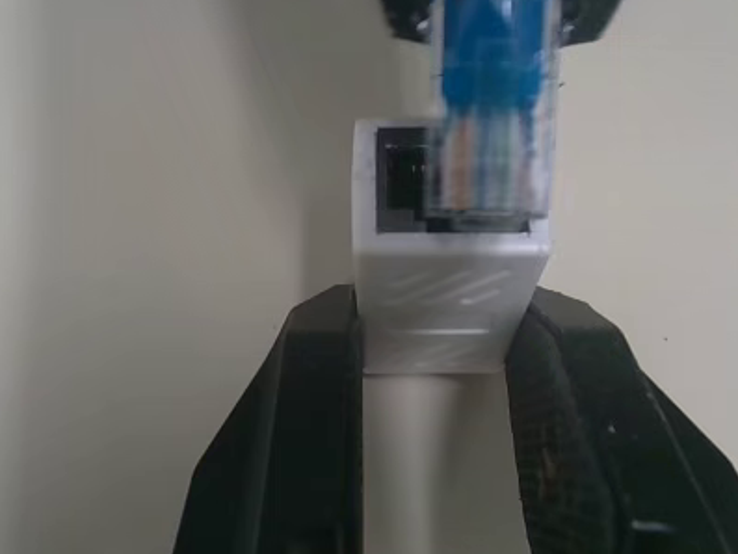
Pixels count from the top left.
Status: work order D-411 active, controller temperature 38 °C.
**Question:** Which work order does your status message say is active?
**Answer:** Work order D-411.

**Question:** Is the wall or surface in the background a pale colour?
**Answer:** Yes, the background is a pale, off-white colour.

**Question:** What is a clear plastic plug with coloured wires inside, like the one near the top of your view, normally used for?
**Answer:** It is normally used to connect a network cable to a device or socket.

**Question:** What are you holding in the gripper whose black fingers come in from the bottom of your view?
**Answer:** I'm holding a small white block-shaped piece with a dark square opening, which looks like a network cable coupler.

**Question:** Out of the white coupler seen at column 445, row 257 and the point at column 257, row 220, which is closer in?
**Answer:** the white coupler seen at column 445, row 257

